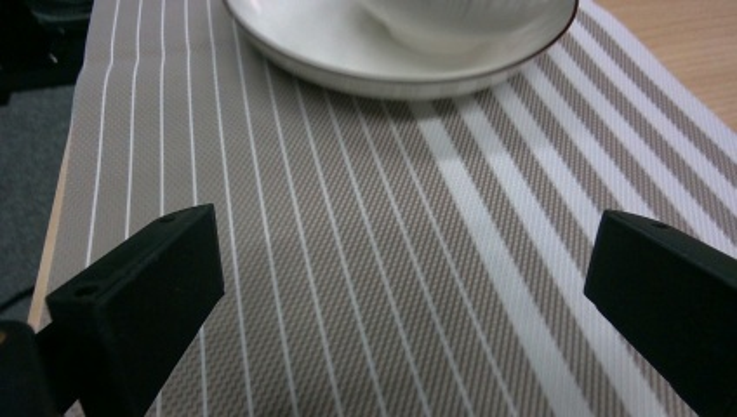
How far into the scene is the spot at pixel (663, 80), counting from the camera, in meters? Somewhere near 0.203 meters.
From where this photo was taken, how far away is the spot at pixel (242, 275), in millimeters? It's 134 millimeters away.
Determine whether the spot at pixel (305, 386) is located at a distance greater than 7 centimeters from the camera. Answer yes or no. Yes
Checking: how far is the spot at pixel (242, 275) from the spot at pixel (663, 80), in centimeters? Roughly 23.5 centimeters.
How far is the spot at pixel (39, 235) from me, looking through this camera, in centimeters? I'd estimate 80.1 centimeters.
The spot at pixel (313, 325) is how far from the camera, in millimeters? 126 millimeters.
